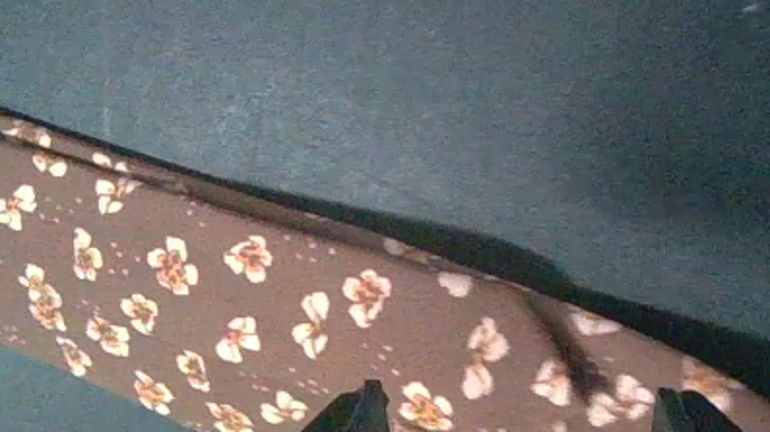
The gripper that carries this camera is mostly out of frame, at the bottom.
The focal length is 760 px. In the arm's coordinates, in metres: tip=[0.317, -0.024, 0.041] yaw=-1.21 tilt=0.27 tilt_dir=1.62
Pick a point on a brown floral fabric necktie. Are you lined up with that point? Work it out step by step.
Brown floral fabric necktie: at (210, 303)
Going straight down, the gripper lands at: (569, 300)
Gap right in the image ≈ -0.070 m
Gap up in the image ≈ -0.012 m
Image right, in the arm's axes = (cos(yaw), sin(yaw)) = (cos(-1.21), sin(-1.21)) = (0.353, -0.936)
Image up, in the arm's axes = (-sin(yaw), cos(yaw)) = (0.936, 0.353)
Move = gap right · image right + gap up · image up = -0.070 · (0.353, -0.936) + (-0.012) · (0.936, 0.353) = (-0.036, 0.061) m
New position = tip + move = (0.317, -0.024) + (-0.036, 0.061) = (0.281, 0.037) m
Length of the move = √((-0.036)² + 0.061²) = 0.071 m
Lined up (within 0.02 m)? 0.071 ≥ 0.02, so no
